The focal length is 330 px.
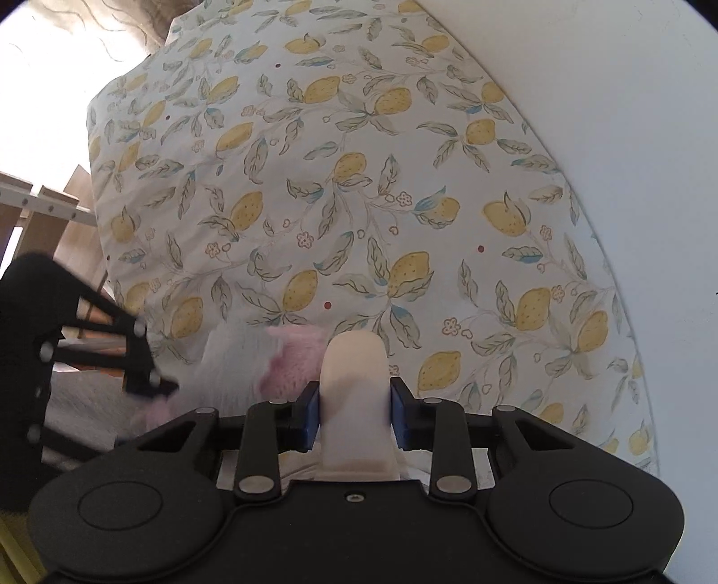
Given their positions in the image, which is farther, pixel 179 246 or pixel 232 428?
pixel 179 246

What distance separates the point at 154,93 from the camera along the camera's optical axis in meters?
0.306

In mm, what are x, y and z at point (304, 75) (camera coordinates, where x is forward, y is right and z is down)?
(294, -52, -259)

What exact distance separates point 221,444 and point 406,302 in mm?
214

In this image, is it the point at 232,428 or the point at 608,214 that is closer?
the point at 232,428

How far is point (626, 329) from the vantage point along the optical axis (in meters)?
0.258

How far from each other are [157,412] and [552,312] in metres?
0.308

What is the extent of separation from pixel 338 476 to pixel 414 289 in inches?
7.32

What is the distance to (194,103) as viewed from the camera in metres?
0.302

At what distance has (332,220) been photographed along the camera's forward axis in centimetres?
28.4

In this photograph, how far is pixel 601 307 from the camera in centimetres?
26.0

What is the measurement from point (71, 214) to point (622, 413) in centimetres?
85.0

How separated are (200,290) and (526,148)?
34.6 centimetres

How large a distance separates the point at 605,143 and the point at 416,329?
238 millimetres

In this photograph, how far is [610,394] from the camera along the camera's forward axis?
257mm

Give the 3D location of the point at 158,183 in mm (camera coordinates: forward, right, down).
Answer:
(297, -207, -141)

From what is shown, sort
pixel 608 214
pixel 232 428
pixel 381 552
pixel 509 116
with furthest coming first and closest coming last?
pixel 509 116 → pixel 608 214 → pixel 232 428 → pixel 381 552

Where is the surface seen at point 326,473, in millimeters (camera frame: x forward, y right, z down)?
(122, -10, 62)

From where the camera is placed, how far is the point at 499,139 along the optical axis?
0.276 m

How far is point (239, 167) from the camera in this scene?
0.291 meters

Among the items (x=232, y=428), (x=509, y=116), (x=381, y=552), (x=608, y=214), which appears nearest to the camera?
(x=381, y=552)

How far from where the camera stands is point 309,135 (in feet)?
0.944

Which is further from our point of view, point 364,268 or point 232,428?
point 364,268
